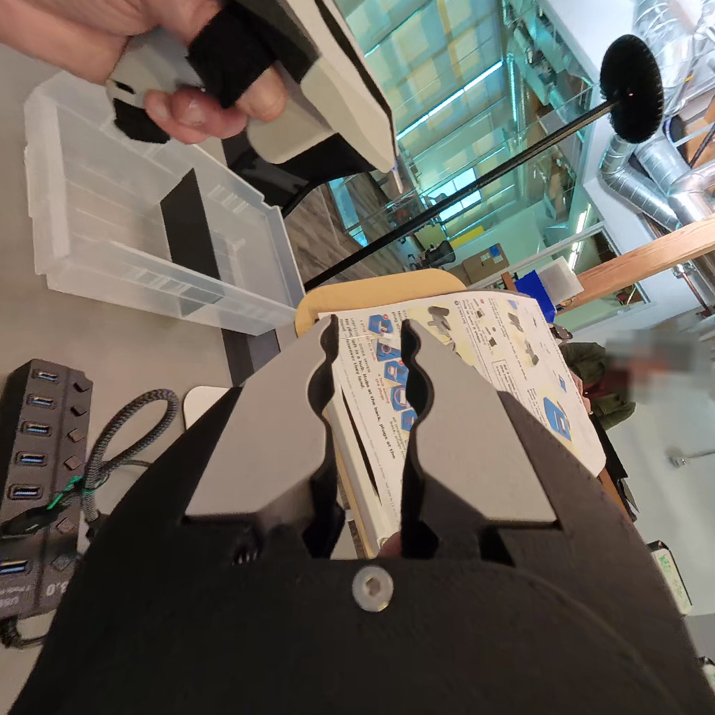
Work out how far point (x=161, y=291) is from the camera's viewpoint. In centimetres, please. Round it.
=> 36
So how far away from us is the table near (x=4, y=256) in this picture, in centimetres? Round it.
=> 31
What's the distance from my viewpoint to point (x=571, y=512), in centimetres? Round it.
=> 6
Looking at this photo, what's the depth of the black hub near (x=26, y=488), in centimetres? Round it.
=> 23
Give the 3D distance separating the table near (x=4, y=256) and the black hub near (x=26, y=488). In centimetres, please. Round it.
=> 21
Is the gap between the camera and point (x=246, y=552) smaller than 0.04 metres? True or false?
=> false
